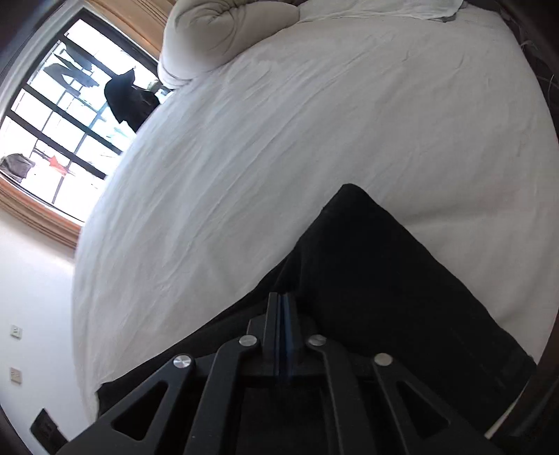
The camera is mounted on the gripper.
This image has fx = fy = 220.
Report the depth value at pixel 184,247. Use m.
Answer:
About 0.212 meters.
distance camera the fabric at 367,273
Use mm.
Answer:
About 112 millimeters.
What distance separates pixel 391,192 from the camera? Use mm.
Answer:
About 130 millimeters.
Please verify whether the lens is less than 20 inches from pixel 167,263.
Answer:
Yes.
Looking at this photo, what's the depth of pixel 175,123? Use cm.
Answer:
About 47.1 centimeters.
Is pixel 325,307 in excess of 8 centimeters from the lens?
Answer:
Yes.
